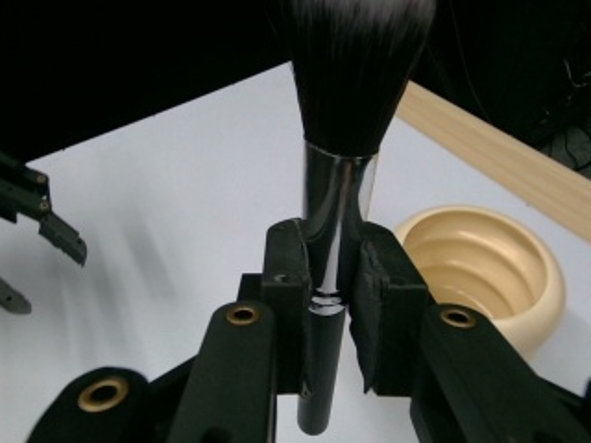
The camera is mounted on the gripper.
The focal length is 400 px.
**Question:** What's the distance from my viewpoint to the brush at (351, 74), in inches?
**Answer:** 2.5 in

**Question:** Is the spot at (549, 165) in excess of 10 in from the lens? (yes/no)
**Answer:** yes

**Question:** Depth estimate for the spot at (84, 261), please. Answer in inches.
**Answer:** 11.2 in

